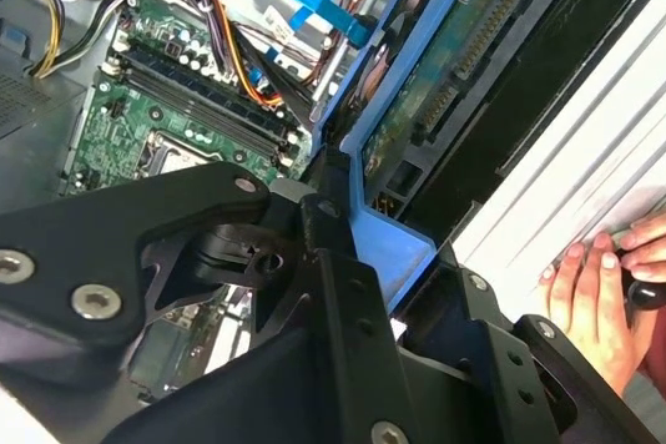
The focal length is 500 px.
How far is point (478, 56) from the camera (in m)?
0.124
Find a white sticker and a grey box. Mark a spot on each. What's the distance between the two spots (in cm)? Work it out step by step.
White sticker: at (273, 19), depth ≈ 32.9 cm
Grey box: at (10, 121), depth ≈ 32.3 cm
Offset across the image ≈ 18.7 cm
Depth offset = 32.9 − 32.3 = 0.6 cm
Straight-line distance = √(offset across the image² + depth offset²) = √(18.7² + 0.6²) = 18.7 cm
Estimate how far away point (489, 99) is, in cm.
12.6
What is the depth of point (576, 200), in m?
0.454
